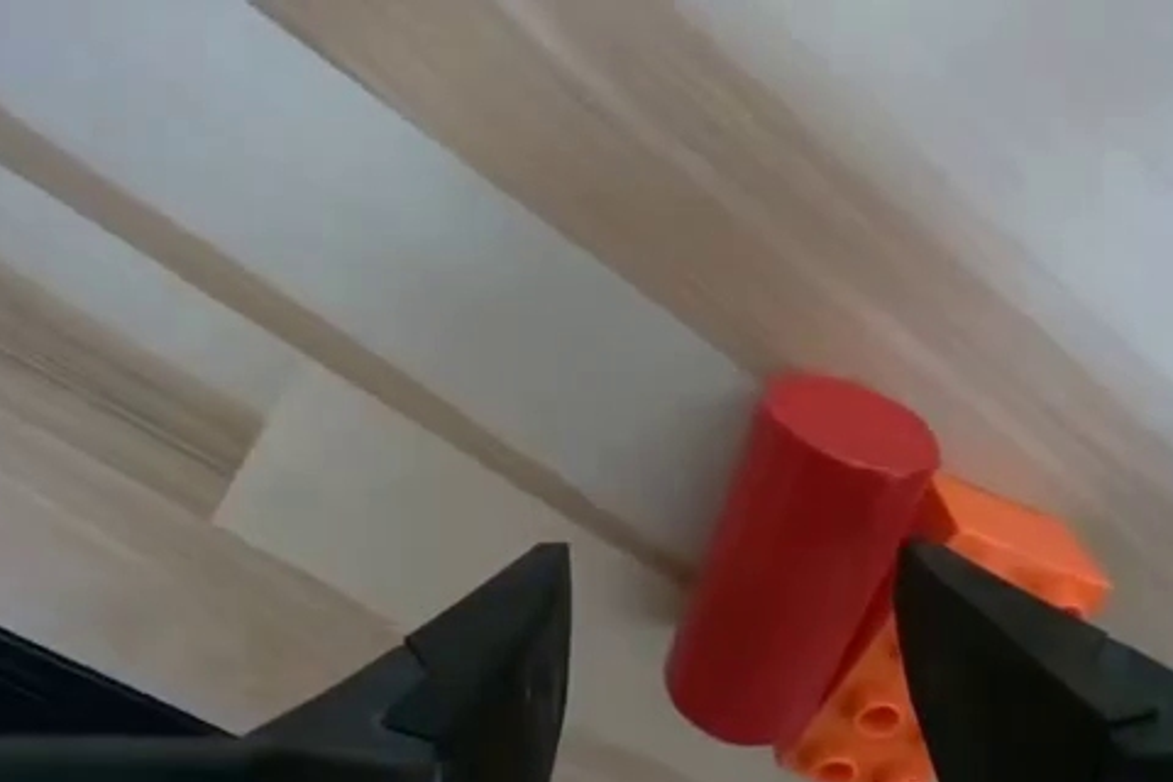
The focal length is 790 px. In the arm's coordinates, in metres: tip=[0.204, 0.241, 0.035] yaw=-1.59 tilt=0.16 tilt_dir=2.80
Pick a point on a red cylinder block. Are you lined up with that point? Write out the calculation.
Red cylinder block: at (839, 463)
Spot straight below the gripper: (721, 473)
Gap right in the image ≈ 0.016 m
Gap up in the image ≈ 0.010 m
Image right, in the arm's axes = (cos(yaw), sin(yaw)) = (cos(-1.59), sin(-1.59)) = (-0.019, -1.000)
Image up, in the arm's axes = (-sin(yaw), cos(yaw)) = (1.000, -0.019)
Move = gap right × image right + gap up × image up = 0.016 × (-0.019, -1.000) + 0.010 × (1.000, -0.019) = (0.010, -0.016) m
Target = tip + move = (0.204, 0.241) + (0.010, -0.016) = (0.214, 0.225) m
Distance to move = √(0.010² + (-0.016)²) = 0.019 m
Lined up (within 0.02 m)? 0.019 < 0.02, so yes
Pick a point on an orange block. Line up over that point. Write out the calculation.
Orange block: at (861, 753)
Spot straight below the gripper: (721, 473)
Gap right in the image ≈ 0.028 m
Gap up in the image ≈ -0.054 m
Image right, in the arm's axes = (cos(yaw), sin(yaw)) = (cos(-1.59), sin(-1.59)) = (-0.019, -1.000)
Image up, in the arm's axes = (-sin(yaw), cos(yaw)) = (1.000, -0.019)
Move = gap right × image right + gap up × image up = 0.028 × (-0.019, -1.000) + (-0.054) × (1.000, -0.019) = (-0.055, -0.027) m
Target = tip + move = (0.204, 0.241) + (-0.055, -0.027) = (0.149, 0.214) m
Distance to move = √((-0.055)² + (-0.027)²) = 0.061 m
Already lined up (within 0.02 m)? 0.061 ≥ 0.02, so no
